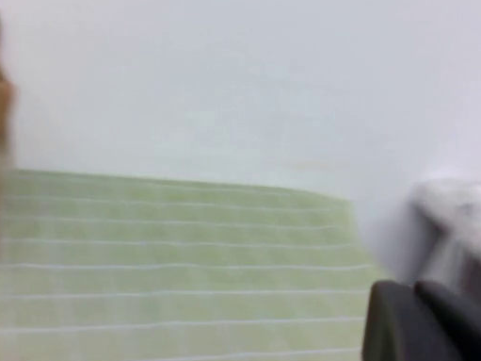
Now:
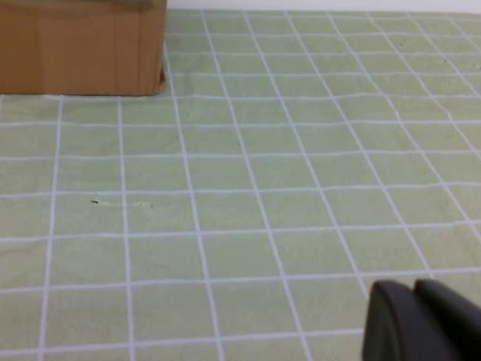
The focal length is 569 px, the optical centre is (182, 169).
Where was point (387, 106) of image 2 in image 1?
[194, 275]
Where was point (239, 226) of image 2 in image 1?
out of view
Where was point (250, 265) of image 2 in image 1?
out of view
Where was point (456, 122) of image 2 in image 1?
[249, 291]
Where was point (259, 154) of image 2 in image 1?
[78, 327]
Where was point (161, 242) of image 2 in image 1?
out of view
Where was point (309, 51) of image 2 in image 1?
[131, 218]
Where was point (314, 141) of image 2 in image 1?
[130, 313]
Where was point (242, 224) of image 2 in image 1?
out of view
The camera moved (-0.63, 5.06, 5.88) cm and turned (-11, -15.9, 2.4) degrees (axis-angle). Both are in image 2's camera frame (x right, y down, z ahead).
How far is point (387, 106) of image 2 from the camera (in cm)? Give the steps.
In image 1: (194, 275)
Lens distortion: small
Without the rotation = (194, 275) rotated by (11, 15.9, -2.4) degrees = (358, 162)
Shift in y = 162 − 106 = 56 px
Pixels from centre = 162 − 169 = -7 px
Depth = (focal length × move down − pixels from centre × move ahead) ÷ shift = (569 × 5.06 − (-7) × 5.88) ÷ 56 = (2879.14 − (-41.16)) ÷ 56 = 2920.3 ÷ 56 = 52.1 cm
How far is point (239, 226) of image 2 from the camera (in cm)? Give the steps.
In image 1: out of view, so can't triangulate
Depth by eye ≈ 39.1 cm
